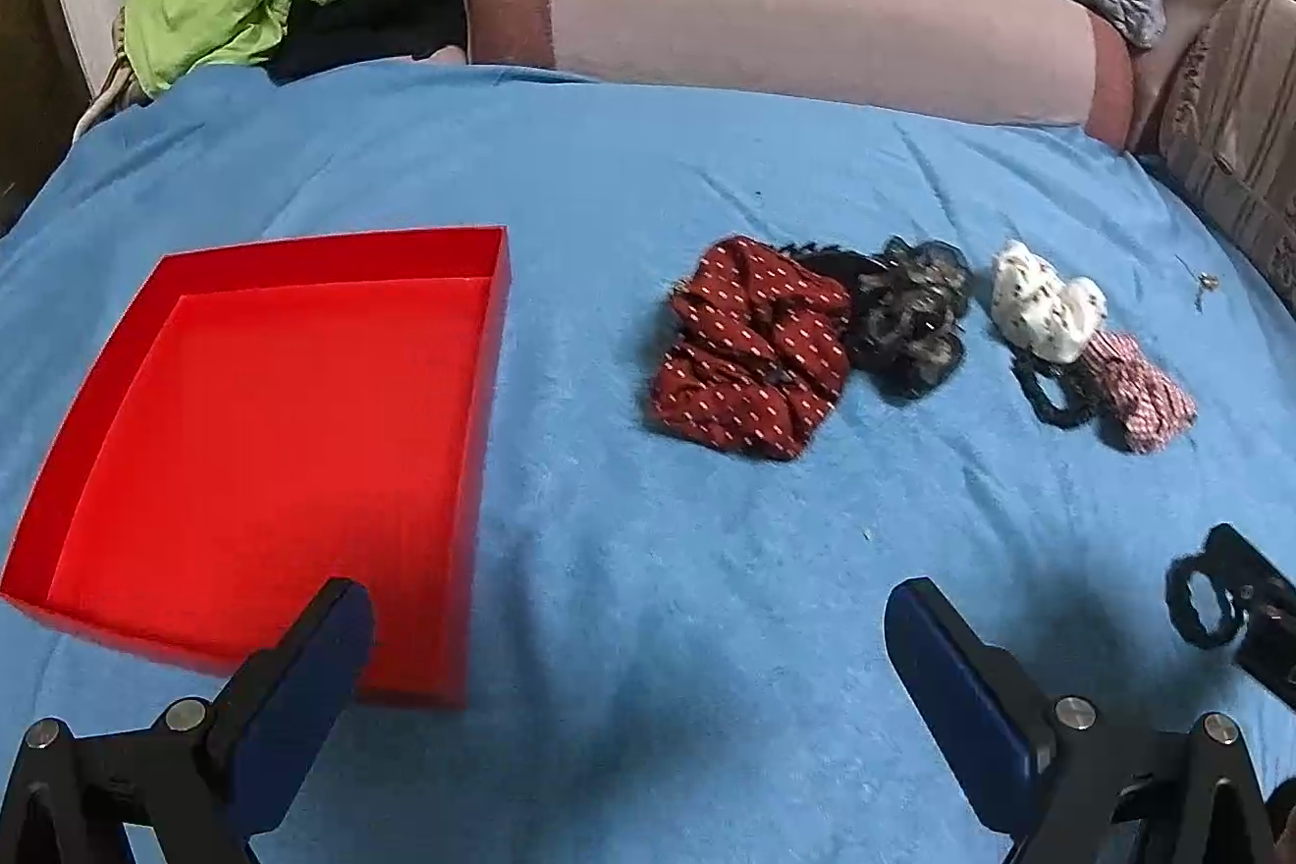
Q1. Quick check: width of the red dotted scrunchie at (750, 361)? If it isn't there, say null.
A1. 7.7 cm wide.

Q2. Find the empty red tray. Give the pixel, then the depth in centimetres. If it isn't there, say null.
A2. (264, 459), 24.5 cm

